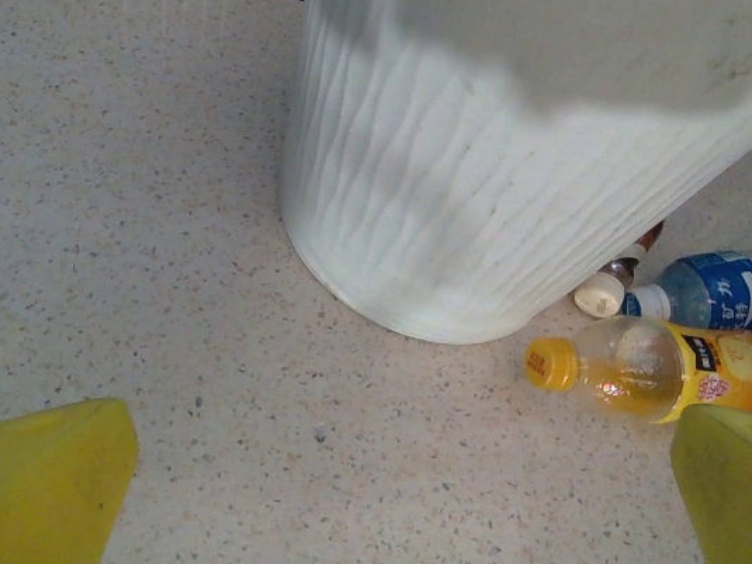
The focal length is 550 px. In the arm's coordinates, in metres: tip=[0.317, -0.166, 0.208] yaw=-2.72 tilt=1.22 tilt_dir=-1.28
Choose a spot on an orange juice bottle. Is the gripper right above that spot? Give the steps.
Orange juice bottle: pixel (643, 367)
Spot straight below the gripper: below the image
Offset right in the image ≈ 0.200 m
Offset up in the image ≈ 0.115 m
Image right, in the arm's axes = (cos(yaw), sin(yaw)) = (cos(-2.72), sin(-2.72)) = (-0.912, -0.409)
Image up, in the arm's axes = (-sin(yaw), cos(yaw)) = (0.409, -0.912)
Move = offset right × image right + offset up × image up = 0.200 × (-0.912, -0.409) + 0.115 × (0.409, -0.912) = (-0.135, -0.187) m
Target = tip + move = (0.317, -0.166) + (-0.135, -0.187) = (0.182, -0.353) m
Distance to move = √((-0.135)² + (-0.187)²) = 0.231 m
Lined up (within 0.02 m)? 0.231 ≥ 0.02, so no
